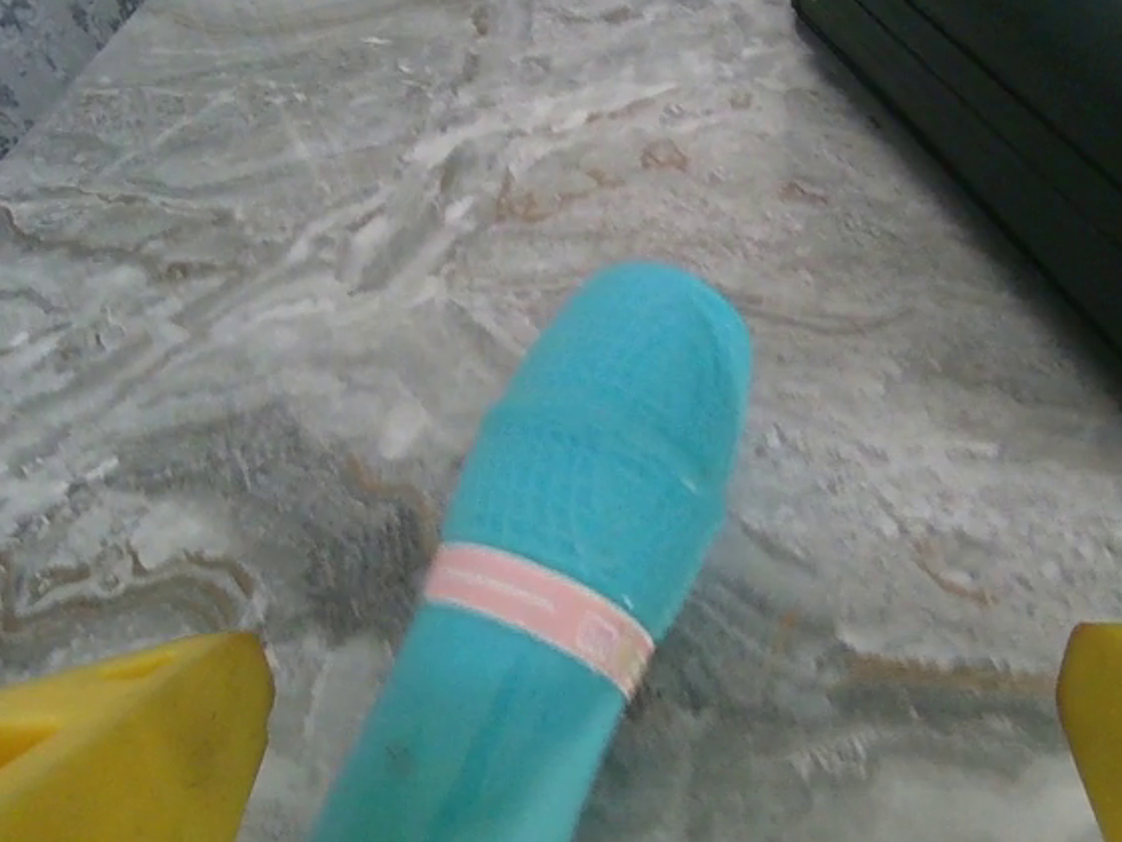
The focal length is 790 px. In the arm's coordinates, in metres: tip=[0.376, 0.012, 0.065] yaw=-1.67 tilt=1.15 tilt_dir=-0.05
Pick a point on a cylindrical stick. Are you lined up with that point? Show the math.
Cylindrical stick: at (580, 538)
Going straight down, the gripper lands at: (687, 776)
Gap right in the image ≈ -0.012 m
Gap up in the image ≈ 0.022 m
Image right, in the arm's axes = (cos(yaw), sin(yaw)) = (cos(-1.67), sin(-1.67)) = (-0.099, -0.995)
Image up, in the arm's axes = (-sin(yaw), cos(yaw)) = (0.995, -0.099)
Move = gap right × image right + gap up × image up = -0.012 × (-0.099, -0.995) + 0.022 × (0.995, -0.099) = (0.023, 0.010) m
Target = tip + move = (0.376, 0.012) + (0.023, 0.010) = (0.399, 0.022) m
Distance to move = √(0.023² + 0.010²) = 0.025 m
Lined up (within 0.02 m)? 0.025 ≥ 0.02, so no
